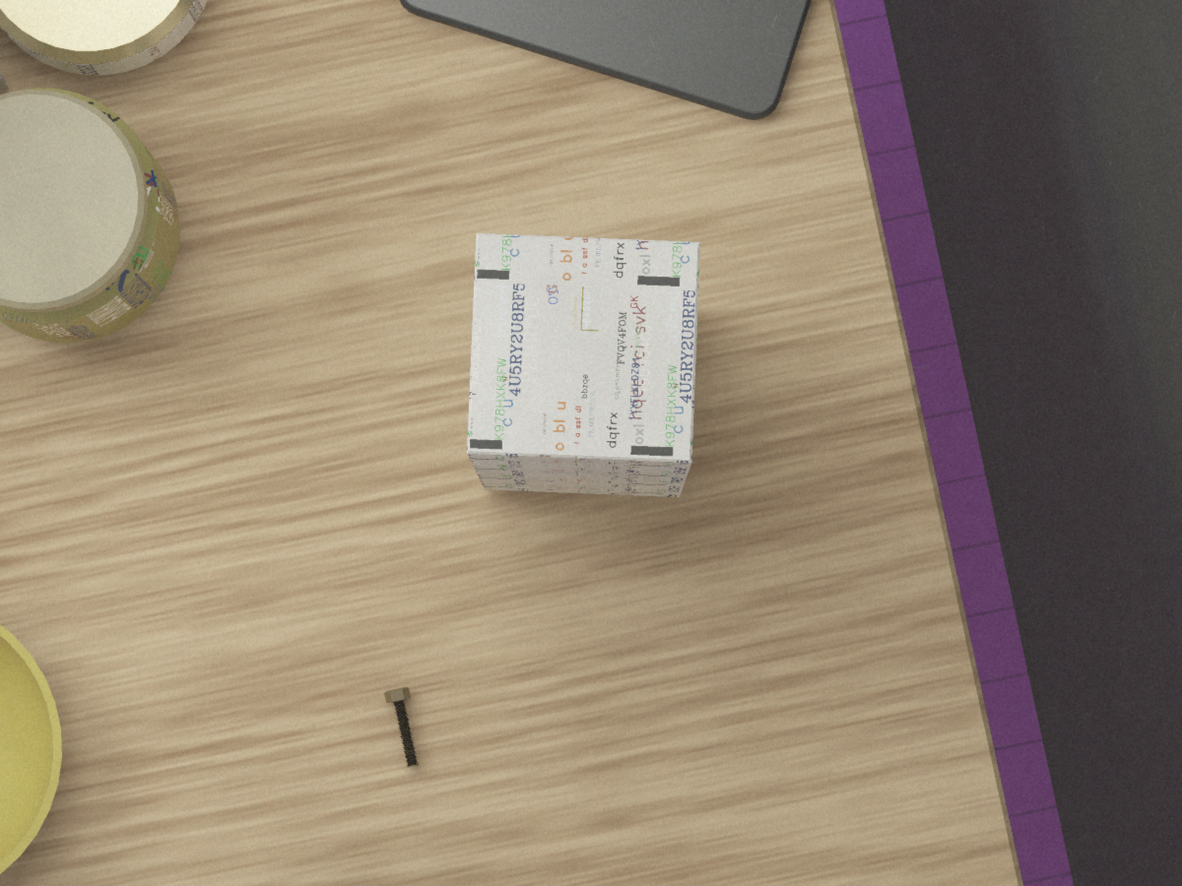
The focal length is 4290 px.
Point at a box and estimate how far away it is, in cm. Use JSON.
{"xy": [583, 364], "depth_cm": 132.9}
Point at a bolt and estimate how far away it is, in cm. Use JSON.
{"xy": [403, 722], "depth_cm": 152.1}
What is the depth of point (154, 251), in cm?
146.9
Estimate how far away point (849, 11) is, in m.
2.172
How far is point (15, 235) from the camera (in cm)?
143.9
